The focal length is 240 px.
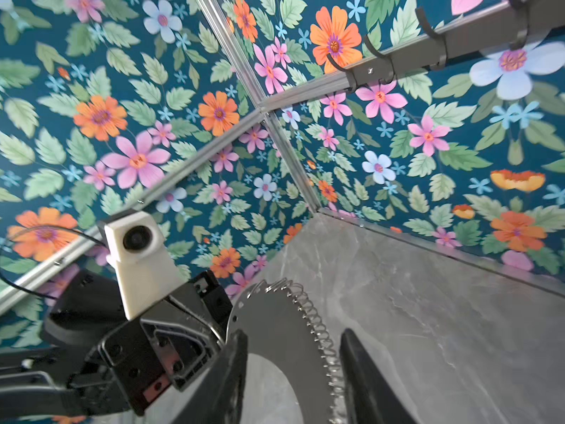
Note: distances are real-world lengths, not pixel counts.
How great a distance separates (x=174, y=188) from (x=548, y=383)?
0.818 m

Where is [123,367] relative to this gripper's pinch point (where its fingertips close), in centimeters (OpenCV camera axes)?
(-12.4, 6.4, 9.4)

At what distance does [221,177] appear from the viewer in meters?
0.759

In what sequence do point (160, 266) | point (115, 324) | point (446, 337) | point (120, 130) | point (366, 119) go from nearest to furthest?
point (160, 266) → point (115, 324) → point (446, 337) → point (366, 119) → point (120, 130)

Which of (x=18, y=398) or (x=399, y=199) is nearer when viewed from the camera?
(x=18, y=398)

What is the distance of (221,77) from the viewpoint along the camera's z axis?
2.287 ft

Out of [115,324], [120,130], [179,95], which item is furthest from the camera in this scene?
[179,95]

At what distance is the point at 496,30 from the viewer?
0.782 feet

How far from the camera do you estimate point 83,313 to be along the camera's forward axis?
24.1 centimetres

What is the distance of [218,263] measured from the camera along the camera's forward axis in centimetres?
80.7

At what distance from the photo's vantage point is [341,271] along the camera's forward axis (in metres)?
0.627

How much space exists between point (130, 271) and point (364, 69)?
0.419 meters

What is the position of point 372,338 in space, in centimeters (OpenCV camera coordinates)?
(17.7, 23.2, 46.9)

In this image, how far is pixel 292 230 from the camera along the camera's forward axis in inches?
36.96

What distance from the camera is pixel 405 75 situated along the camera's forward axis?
14.99 inches

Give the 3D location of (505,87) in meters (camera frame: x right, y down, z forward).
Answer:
(0.290, -0.152, 0.292)

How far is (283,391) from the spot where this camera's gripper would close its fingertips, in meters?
0.484

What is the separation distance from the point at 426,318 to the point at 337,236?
0.329 m

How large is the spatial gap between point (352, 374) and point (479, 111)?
0.417 m

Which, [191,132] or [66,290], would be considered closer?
[66,290]

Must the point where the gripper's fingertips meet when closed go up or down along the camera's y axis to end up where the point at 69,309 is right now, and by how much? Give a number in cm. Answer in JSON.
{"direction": "down", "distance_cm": 3.8}

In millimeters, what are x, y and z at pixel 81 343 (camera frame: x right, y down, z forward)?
(-187, 114, 233)

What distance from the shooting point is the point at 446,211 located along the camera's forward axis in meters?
0.485

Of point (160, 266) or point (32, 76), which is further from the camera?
point (32, 76)

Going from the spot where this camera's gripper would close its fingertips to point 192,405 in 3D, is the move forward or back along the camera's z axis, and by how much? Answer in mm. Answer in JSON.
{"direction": "back", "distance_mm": 35}

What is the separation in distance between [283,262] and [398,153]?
0.459m

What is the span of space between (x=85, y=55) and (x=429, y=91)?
28.55 inches
